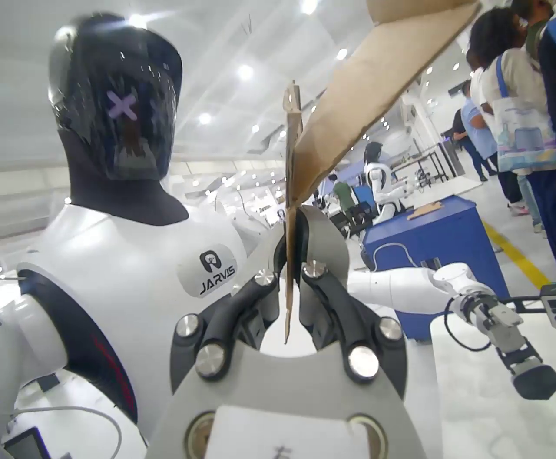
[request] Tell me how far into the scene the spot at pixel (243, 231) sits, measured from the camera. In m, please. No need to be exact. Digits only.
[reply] 0.50
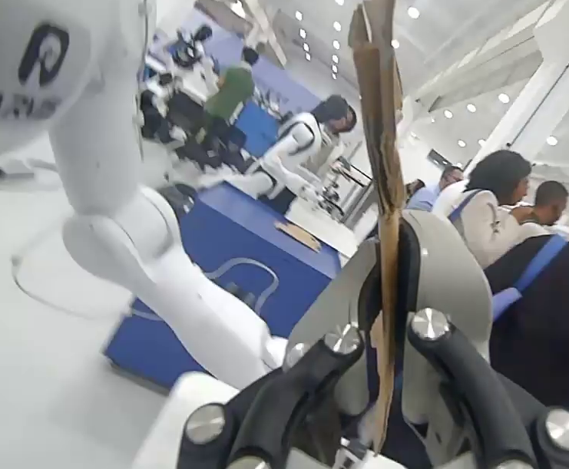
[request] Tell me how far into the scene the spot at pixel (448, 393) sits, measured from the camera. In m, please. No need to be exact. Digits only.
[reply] 0.07
